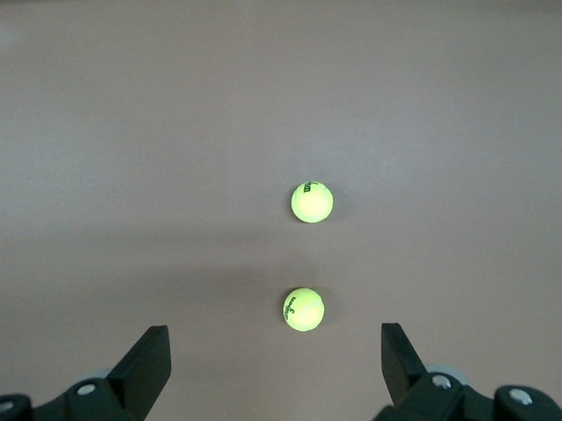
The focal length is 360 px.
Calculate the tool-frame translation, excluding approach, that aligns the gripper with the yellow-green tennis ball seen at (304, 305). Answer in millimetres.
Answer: 22 to the right / 154 down
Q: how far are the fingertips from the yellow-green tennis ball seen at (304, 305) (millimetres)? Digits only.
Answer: 420
